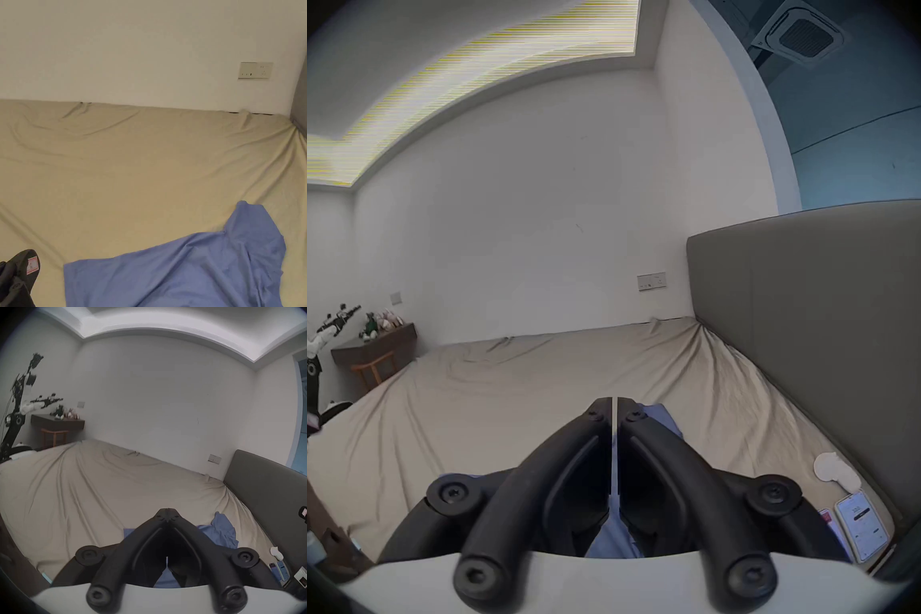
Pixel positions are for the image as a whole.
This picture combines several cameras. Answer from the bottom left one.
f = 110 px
**Question:** closest to cam between the spot at (x=168, y=455) and the shirt located at (x=223, y=533)?
**Answer:** the shirt located at (x=223, y=533)

**Question:** From the camera, how far is the spot at (x=181, y=461)? A rough figure will do.
**Answer:** 1.5 m

**Question:** The shirt located at (x=223, y=533) to the spot at (x=135, y=443), how far? A rough figure will do.
**Answer:** 1.4 m

